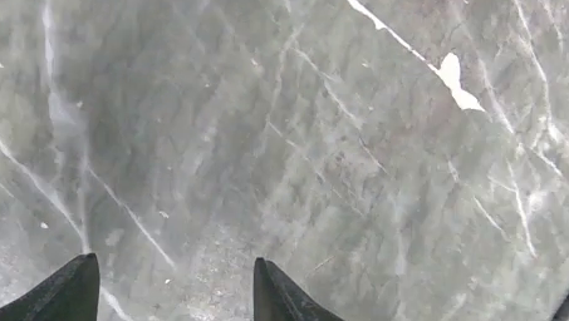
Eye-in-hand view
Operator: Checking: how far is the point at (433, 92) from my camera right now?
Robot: 27.1 cm.
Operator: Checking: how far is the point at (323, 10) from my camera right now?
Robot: 24.9 cm.
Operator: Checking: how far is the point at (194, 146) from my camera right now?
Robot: 23.2 cm.
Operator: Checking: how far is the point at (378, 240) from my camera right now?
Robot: 26.5 cm.
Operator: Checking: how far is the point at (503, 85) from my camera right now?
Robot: 28.4 cm.
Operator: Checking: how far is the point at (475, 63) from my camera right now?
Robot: 27.7 cm.
